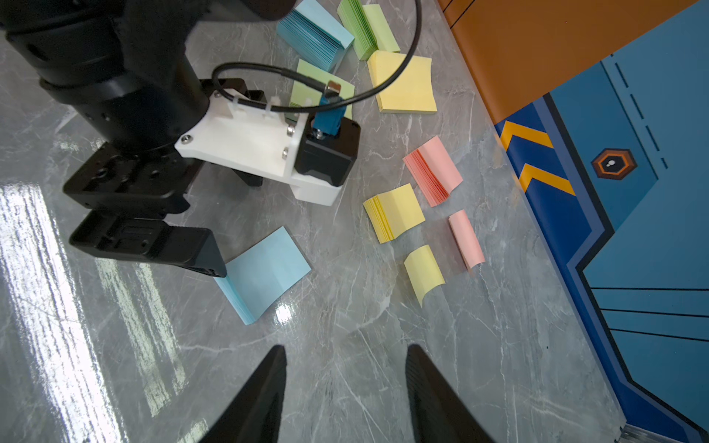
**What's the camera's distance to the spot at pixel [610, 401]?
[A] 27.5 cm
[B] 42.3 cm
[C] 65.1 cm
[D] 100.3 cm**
B

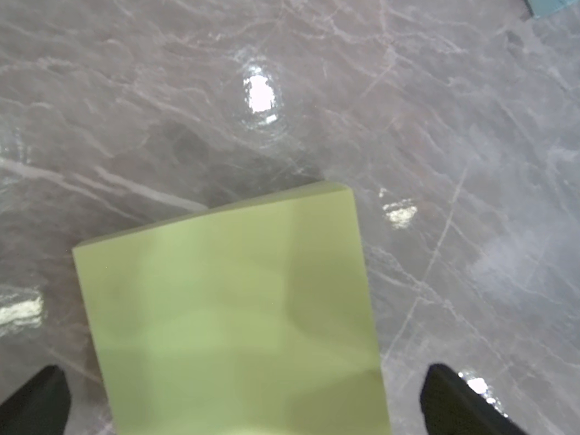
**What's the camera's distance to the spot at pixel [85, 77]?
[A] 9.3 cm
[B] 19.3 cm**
A

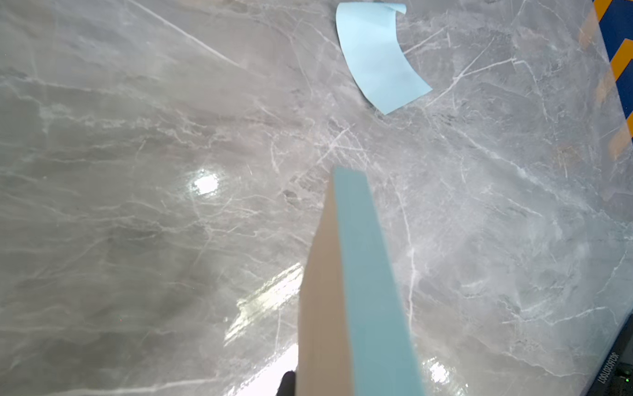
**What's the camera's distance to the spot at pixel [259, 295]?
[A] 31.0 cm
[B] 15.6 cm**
B

